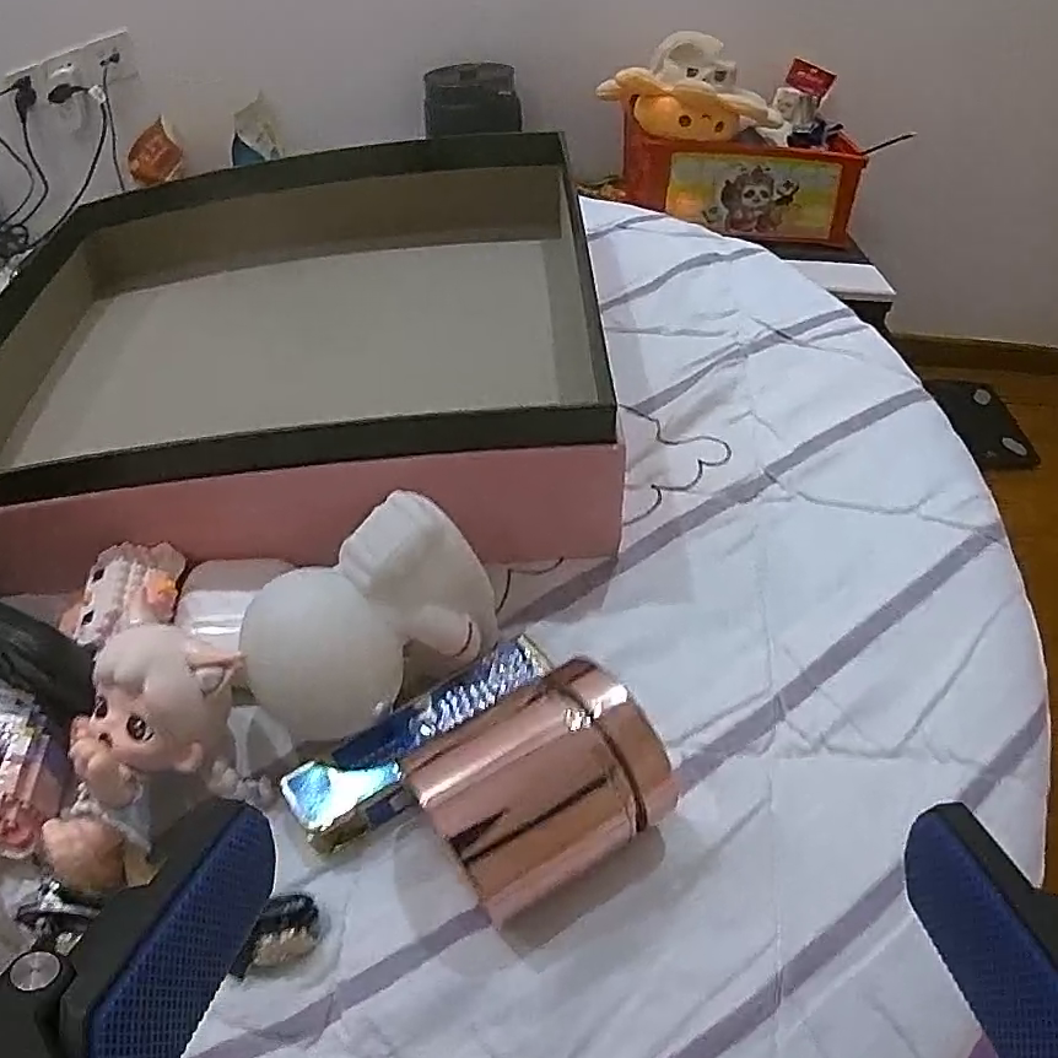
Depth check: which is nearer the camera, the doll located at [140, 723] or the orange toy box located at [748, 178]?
doll
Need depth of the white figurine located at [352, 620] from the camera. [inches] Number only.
7.1
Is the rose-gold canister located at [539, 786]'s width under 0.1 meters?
Yes.
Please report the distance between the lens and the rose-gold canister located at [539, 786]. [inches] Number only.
6.3
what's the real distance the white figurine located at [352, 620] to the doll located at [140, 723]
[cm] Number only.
6.3
